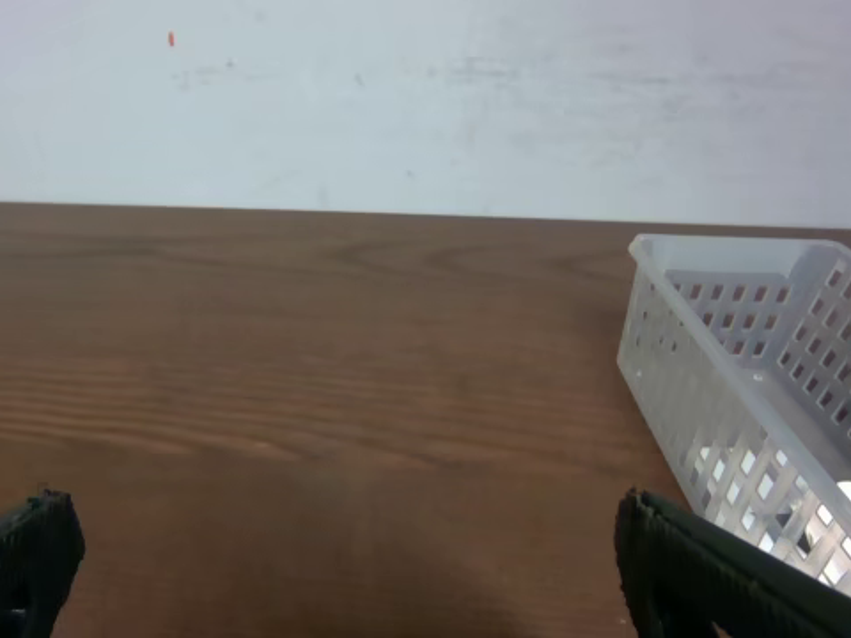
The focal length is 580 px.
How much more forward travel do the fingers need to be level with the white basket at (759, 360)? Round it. Approx. 10in.
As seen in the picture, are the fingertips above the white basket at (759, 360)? No.
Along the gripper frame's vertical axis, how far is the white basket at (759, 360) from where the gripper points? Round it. Move the gripper 5in down.
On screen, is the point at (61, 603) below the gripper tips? Yes.
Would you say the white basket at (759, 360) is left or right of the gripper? Right, judging by the image.
